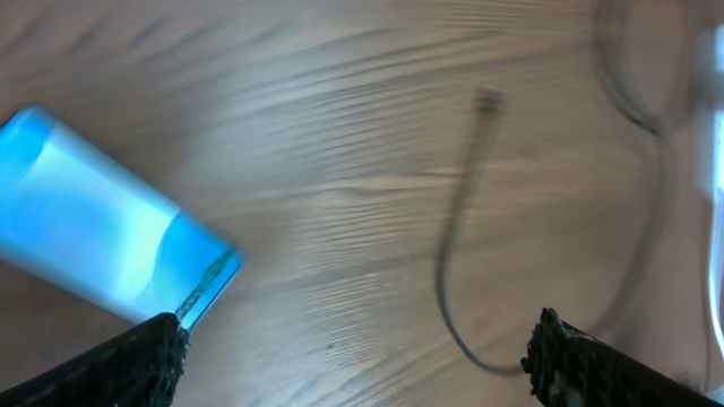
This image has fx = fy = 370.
<question>Camera-wise, the blurred blue slab at (103, 242) or the point at (355, 207), which is closer? Return JSON.</question>
<answer>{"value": "blurred blue slab at (103, 242)"}</answer>
<question>Where along the depth axis is the point at (466, 138), counting from the camera? Give it in cm. Return JSON.</question>
<answer>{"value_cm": 34.0}</answer>
<question>Any idea how far the point at (465, 188) is from the point at (149, 378)? Give it in cm. Return JSON.</question>
<answer>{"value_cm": 30.6}</answer>
<question>In this picture, how far from the camera is the point at (465, 188)? Give it in cm. Return JSON.</question>
<answer>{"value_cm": 34.7}</answer>
